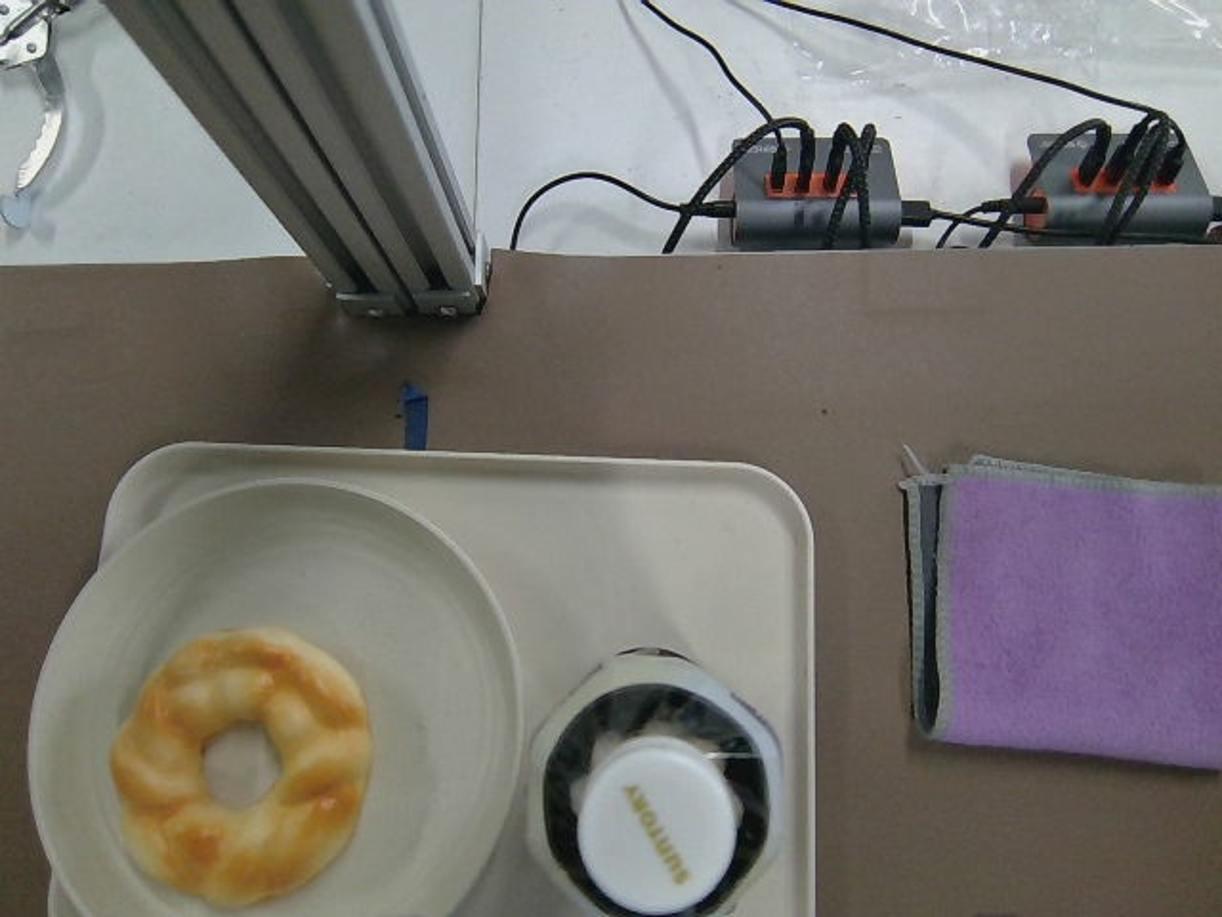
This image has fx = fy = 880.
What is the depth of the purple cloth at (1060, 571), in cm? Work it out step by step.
Actual span ≈ 11.7 cm
Opposite edges: (1060, 469), (1060, 751)
Span in the image = 751 − 469 = 282 px
Depth = focal length × actual span ÷ span in the image = 880 × 11.7 ÷ 282 = 36.5 cm
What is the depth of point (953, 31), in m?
0.559
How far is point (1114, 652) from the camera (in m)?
0.360
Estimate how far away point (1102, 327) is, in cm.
40.6
